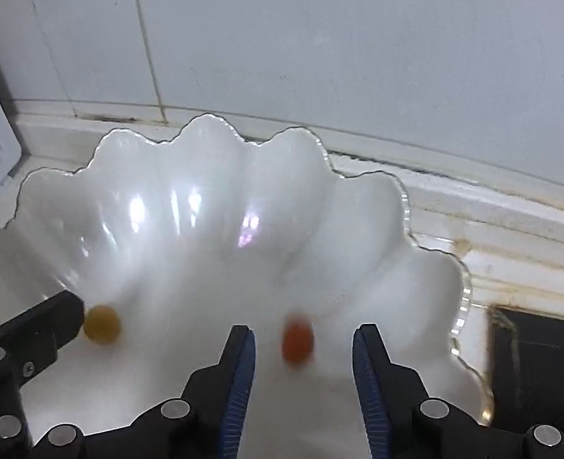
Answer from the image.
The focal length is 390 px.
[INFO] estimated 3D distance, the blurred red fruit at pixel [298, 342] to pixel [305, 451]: 6 centimeters.
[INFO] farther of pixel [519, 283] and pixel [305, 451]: Pixel [519, 283].
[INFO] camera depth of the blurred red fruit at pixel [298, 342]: 21 centimeters.
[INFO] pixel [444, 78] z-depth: 19 centimeters.
